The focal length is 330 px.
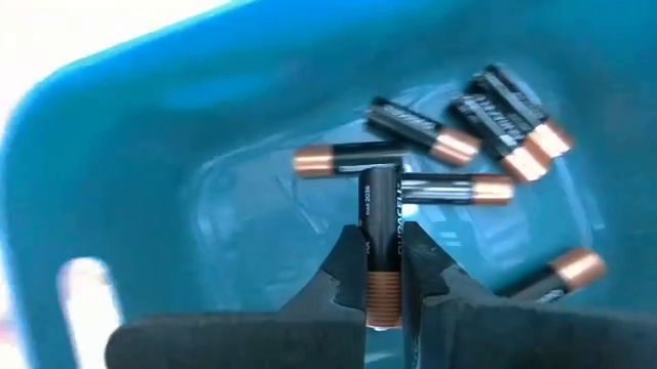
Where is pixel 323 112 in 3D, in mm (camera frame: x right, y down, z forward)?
(-4, -33, 147)

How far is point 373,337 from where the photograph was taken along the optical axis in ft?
0.481

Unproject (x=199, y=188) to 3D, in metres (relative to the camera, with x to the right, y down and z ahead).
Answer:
(-0.063, 0.000, 0.158)

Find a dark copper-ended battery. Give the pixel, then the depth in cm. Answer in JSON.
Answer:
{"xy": [379, 241], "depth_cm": 9.2}

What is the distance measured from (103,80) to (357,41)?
2.98 inches

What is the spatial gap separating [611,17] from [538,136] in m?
0.046

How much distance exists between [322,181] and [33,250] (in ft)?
0.341

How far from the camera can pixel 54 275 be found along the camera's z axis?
0.093m

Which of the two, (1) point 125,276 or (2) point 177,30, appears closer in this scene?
(2) point 177,30

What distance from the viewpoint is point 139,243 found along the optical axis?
0.394ft

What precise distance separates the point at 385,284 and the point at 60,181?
0.327 ft

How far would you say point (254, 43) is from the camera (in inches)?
3.76

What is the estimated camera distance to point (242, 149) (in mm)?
157

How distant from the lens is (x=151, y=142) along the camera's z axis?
12.4 centimetres

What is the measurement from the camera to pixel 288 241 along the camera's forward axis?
0.156m

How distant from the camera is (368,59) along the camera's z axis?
12.0 cm

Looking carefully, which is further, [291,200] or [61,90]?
[291,200]

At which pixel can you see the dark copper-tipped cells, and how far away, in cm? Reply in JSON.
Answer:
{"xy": [467, 138], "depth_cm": 14.0}

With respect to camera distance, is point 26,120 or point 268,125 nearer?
point 26,120
